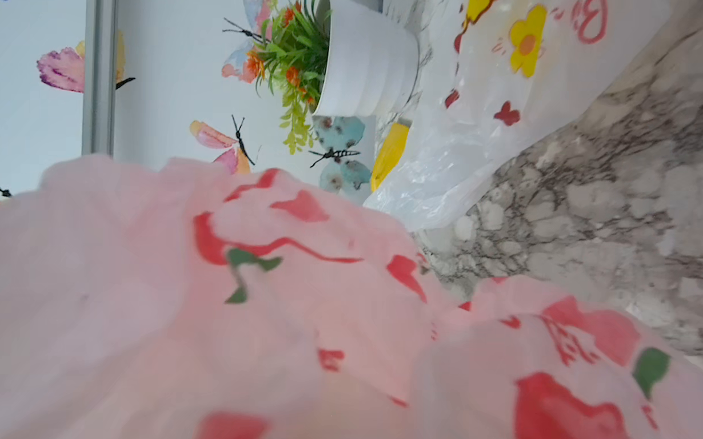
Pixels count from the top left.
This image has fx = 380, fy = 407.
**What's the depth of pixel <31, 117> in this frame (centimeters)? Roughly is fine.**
53

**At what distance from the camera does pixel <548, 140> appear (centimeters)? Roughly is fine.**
28

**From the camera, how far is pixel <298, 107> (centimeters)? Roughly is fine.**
54

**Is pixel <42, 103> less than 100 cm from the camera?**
Yes

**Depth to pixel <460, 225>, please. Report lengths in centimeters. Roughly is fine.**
37

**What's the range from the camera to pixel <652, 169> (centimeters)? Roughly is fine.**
21

